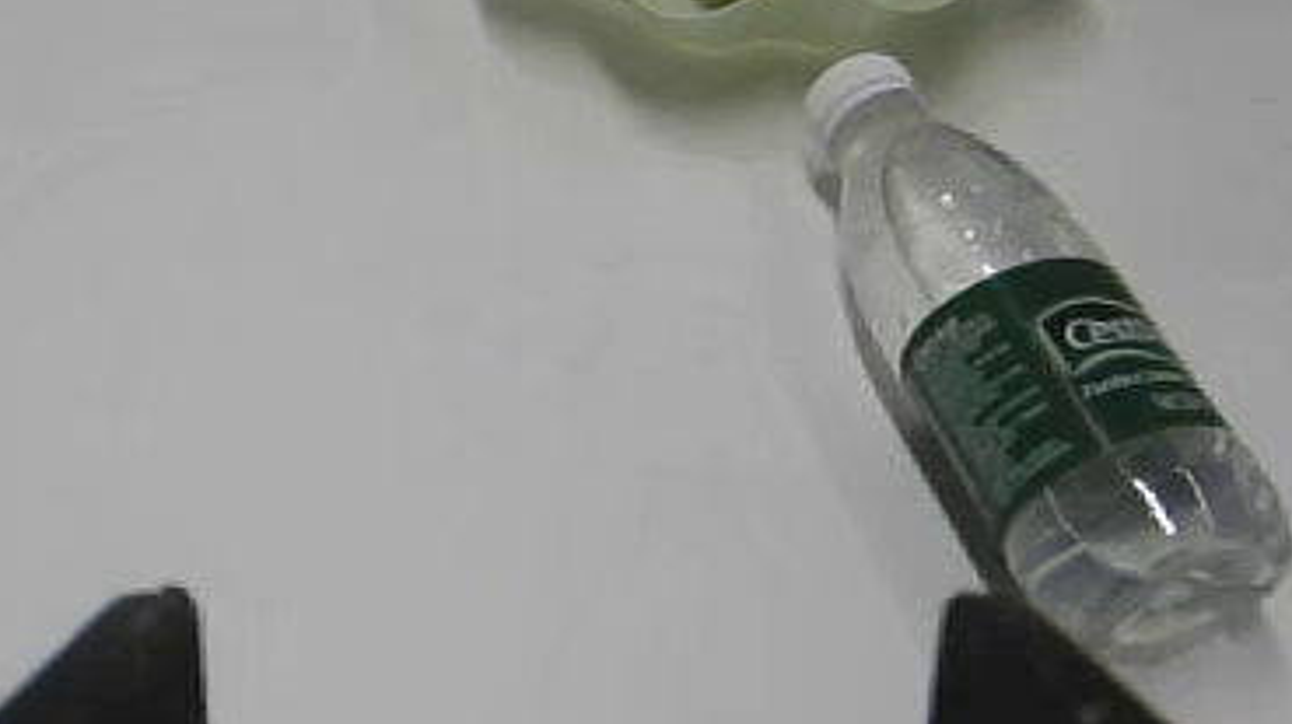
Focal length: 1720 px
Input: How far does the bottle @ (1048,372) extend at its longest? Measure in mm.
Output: 176 millimetres.
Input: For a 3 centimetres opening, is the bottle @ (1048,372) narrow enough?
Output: No.
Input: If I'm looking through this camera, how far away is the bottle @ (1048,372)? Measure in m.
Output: 0.388 metres.
